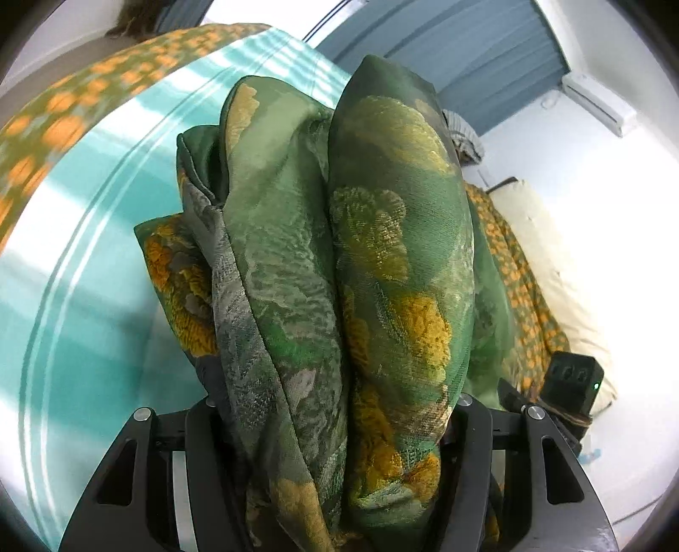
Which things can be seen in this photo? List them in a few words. Green patterned fabric, black gripper, teal and white sheet, cream pillow, wall-mounted unit
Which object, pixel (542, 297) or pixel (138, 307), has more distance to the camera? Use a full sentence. Of pixel (542, 297) and pixel (138, 307), the more remote from the camera is pixel (542, 297).
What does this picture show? A black gripper is around a bunched piece of green and yellow patterned fabric, above a teal and white sheet in a white-walled room.
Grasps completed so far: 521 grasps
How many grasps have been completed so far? So far, 521 grasps have been completed.
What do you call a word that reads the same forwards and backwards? A word that reads the same in both directions is called a palindrome.
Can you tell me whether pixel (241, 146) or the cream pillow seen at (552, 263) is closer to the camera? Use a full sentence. From the camera's viewpoint, the closer of pixel (241, 146) and the cream pillow seen at (552, 263) is pixel (241, 146).
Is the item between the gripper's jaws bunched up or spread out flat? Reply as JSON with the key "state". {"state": "bunched up"}
